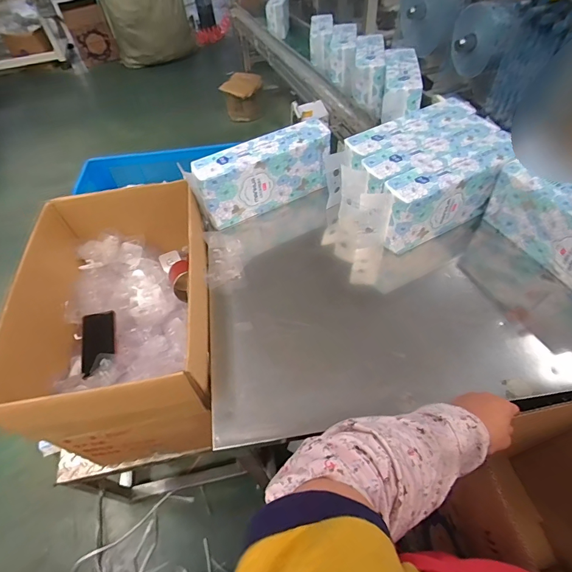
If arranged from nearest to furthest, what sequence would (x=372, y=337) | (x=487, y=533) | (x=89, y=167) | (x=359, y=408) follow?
1. (x=487, y=533)
2. (x=359, y=408)
3. (x=372, y=337)
4. (x=89, y=167)

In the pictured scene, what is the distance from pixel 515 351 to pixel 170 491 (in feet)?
3.957

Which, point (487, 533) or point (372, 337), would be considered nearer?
point (487, 533)

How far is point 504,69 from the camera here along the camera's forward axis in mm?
1606

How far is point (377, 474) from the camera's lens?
32.4 cm

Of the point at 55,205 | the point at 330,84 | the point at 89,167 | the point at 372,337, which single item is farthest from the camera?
the point at 89,167

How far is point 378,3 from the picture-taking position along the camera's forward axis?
7.509ft

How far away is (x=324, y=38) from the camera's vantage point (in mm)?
1280

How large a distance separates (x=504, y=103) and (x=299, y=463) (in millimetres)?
2014

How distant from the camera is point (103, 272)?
3.368 ft

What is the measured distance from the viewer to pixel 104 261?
1018 mm

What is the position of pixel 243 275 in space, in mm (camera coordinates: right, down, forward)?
(-102, -25, 881)

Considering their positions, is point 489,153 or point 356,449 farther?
point 489,153

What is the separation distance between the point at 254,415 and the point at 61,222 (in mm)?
707

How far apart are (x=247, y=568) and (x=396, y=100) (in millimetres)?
970

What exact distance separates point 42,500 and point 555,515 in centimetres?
152.1

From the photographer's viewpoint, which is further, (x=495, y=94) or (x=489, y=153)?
(x=495, y=94)

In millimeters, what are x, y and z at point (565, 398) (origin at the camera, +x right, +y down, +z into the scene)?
(468, 189, 619)

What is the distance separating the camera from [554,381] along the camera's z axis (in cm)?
65.8

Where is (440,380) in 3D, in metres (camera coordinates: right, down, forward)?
(0.279, 0.169, 0.664)

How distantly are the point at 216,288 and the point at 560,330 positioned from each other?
2.468ft

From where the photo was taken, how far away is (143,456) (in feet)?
3.079

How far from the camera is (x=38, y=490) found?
131.2 centimetres
